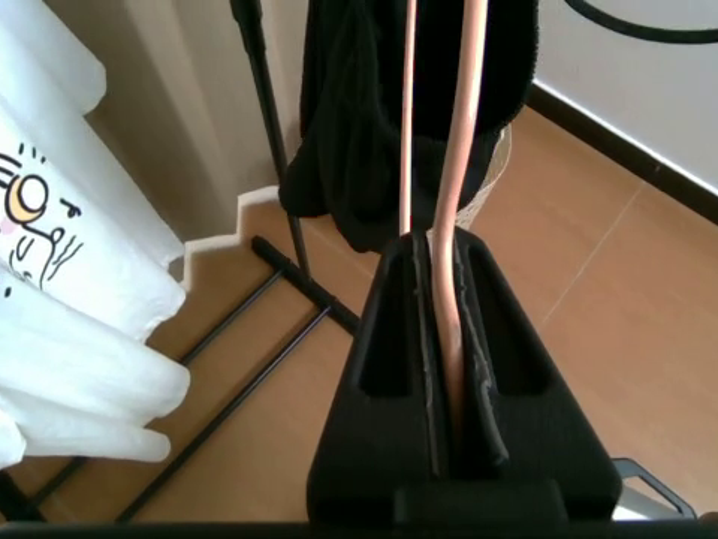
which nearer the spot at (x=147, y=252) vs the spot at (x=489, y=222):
the spot at (x=147, y=252)
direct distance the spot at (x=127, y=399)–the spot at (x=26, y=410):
26.9 cm
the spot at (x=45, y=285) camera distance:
61.2 cm
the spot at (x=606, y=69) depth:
133.1 cm
